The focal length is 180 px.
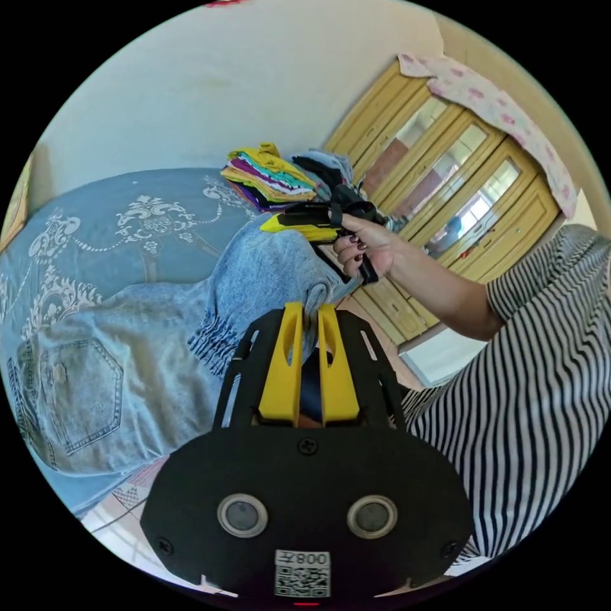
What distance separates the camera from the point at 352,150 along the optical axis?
142.4 centimetres

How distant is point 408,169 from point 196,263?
1.991m

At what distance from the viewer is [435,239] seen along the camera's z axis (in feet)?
4.895

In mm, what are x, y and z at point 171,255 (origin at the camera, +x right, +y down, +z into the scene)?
(-450, -171, 493)

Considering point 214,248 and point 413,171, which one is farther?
point 413,171

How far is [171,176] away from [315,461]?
130.0 cm

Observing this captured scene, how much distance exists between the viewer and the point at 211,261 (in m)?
0.567

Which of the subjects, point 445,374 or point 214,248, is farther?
point 445,374

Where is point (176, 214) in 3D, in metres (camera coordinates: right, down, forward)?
(-0.555, -0.392, 0.600)

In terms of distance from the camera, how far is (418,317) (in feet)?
6.266

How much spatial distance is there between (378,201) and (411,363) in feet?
6.626

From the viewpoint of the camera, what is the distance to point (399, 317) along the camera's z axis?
203.8 cm

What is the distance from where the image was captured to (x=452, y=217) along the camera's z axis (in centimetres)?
130.4

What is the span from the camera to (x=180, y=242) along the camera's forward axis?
54.1 cm

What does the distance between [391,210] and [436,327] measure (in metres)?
1.427

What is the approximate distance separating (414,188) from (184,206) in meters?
1.926

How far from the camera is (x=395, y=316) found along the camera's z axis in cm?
206.3

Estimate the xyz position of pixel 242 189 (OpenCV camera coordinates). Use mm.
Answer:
(-372, -692, 908)

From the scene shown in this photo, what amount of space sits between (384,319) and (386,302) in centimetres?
24.4

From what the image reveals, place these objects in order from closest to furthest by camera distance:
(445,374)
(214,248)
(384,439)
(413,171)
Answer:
(384,439)
(214,248)
(413,171)
(445,374)

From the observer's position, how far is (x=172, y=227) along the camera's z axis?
21.95 inches

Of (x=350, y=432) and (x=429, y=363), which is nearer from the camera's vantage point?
(x=350, y=432)

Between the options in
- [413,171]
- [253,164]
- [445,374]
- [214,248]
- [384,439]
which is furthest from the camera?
[445,374]
